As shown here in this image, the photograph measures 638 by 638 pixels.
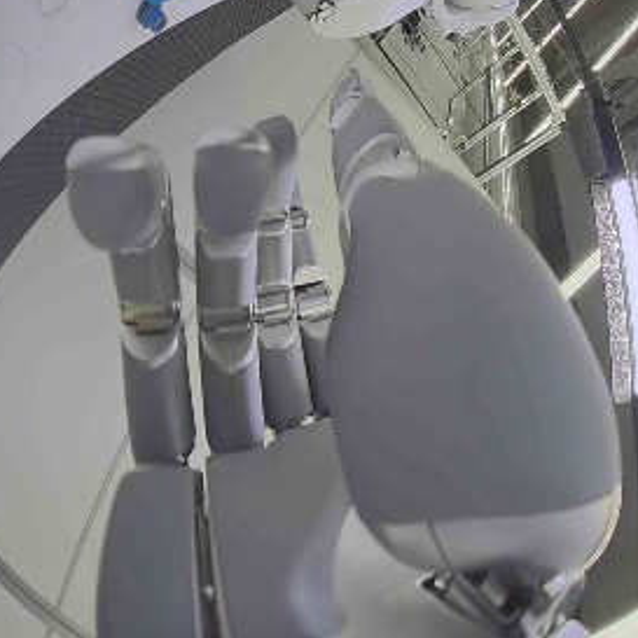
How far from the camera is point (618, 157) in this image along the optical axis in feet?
1.337

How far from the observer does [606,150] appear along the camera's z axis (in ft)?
1.383

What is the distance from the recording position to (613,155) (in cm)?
41.6

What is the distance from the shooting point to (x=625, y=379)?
38.6cm

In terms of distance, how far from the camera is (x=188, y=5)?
9.85 inches

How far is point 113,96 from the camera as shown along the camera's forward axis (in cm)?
26.6

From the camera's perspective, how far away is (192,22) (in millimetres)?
291

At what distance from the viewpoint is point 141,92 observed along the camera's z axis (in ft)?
1.030
